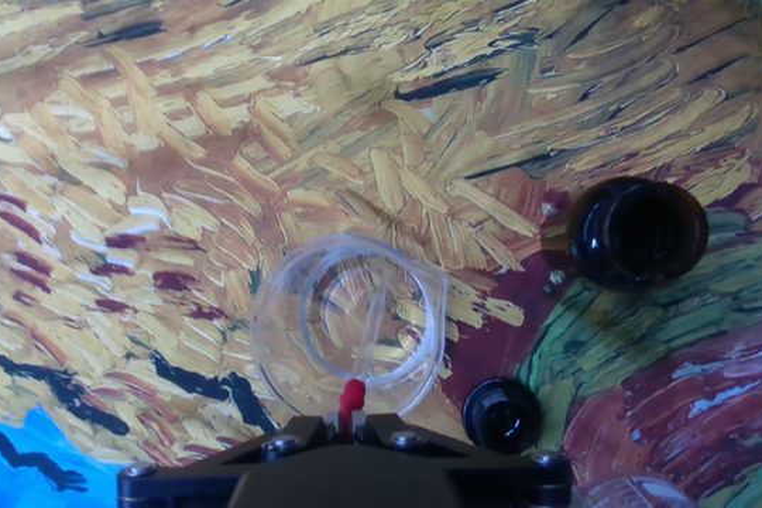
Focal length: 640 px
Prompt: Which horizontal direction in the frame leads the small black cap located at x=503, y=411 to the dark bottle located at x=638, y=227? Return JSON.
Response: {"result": "right"}

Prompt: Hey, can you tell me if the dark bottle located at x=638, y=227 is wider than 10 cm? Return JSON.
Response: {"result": false}

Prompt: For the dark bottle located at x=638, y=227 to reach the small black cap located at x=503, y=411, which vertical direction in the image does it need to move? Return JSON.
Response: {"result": "down"}

